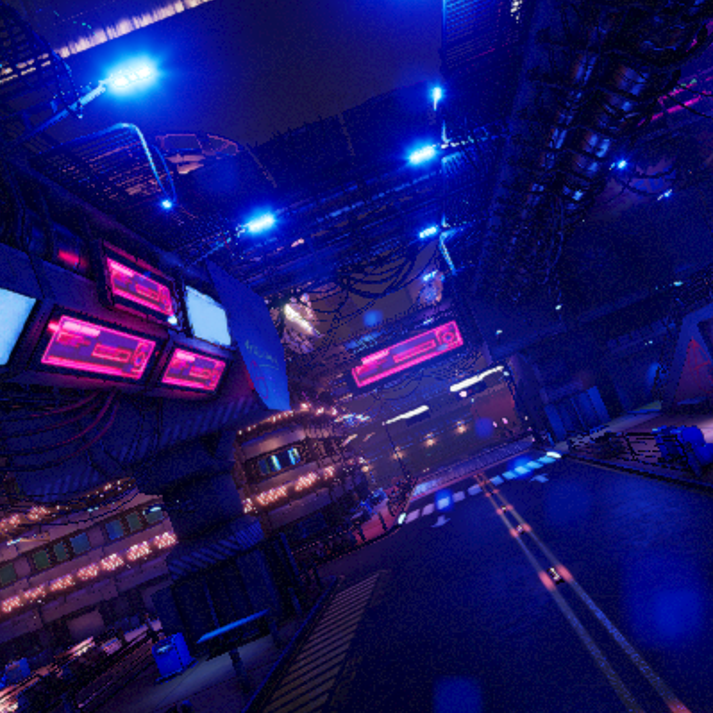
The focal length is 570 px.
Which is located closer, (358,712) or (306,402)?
(358,712)

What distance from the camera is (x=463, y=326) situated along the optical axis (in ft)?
134

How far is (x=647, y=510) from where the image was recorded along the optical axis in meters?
15.2

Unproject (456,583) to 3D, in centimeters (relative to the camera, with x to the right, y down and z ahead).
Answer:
(302, 676, 1646)

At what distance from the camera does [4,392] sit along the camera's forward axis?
16666mm

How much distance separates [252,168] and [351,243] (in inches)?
234

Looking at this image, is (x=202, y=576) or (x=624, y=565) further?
(x=202, y=576)

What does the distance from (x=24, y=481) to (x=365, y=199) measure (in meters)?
20.0

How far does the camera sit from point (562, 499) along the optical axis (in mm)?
21354

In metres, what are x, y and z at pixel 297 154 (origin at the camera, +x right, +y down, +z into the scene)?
(-2.43, -8.94, 26.53)

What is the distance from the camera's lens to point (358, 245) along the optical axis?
30.5 metres

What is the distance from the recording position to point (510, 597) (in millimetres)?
13257

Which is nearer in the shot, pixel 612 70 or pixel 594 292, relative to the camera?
pixel 612 70

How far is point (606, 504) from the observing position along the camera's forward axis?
17.7m

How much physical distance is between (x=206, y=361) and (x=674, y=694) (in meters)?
16.2

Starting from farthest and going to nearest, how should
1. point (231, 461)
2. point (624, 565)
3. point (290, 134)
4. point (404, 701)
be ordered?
point (290, 134), point (231, 461), point (624, 565), point (404, 701)

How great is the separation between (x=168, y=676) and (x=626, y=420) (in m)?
28.8

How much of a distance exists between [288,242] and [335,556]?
1716cm

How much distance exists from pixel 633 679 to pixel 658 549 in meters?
5.20

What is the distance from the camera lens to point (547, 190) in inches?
854

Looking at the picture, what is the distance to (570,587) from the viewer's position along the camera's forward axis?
12.2m

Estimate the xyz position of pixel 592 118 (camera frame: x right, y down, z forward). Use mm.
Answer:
(7165, -7168, 16763)

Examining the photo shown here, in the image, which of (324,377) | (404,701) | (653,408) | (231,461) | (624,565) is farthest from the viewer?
(324,377)
